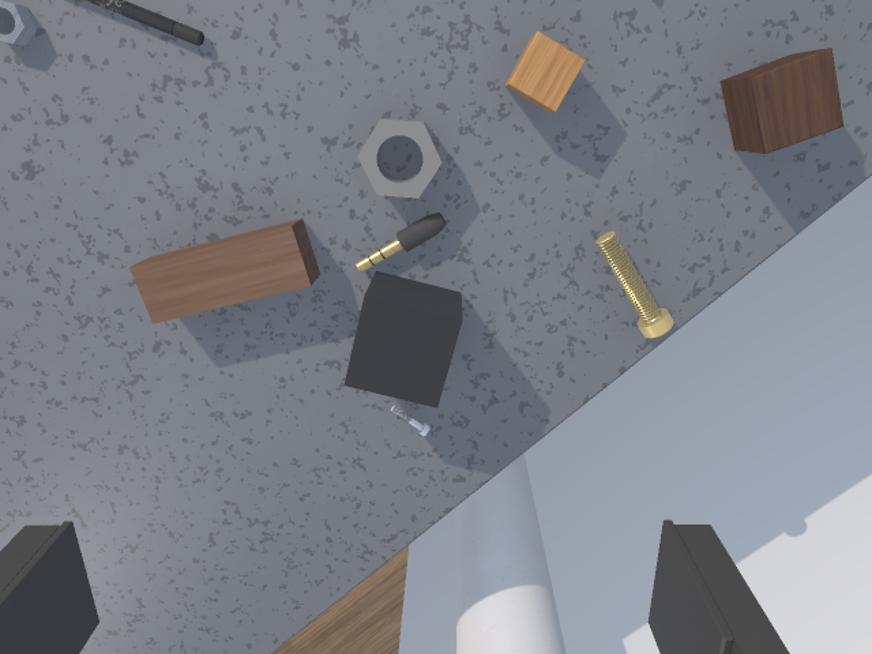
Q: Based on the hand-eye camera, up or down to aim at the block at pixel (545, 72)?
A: Up.
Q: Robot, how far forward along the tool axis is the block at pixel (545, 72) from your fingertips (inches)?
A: 9.7 inches.
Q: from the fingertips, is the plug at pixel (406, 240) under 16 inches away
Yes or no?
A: Yes.
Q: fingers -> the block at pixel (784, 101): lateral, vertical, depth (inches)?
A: Right: 6.8 inches, up: 2.7 inches and forward: 9.2 inches.
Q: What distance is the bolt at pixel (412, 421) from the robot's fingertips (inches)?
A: 11.4 inches.
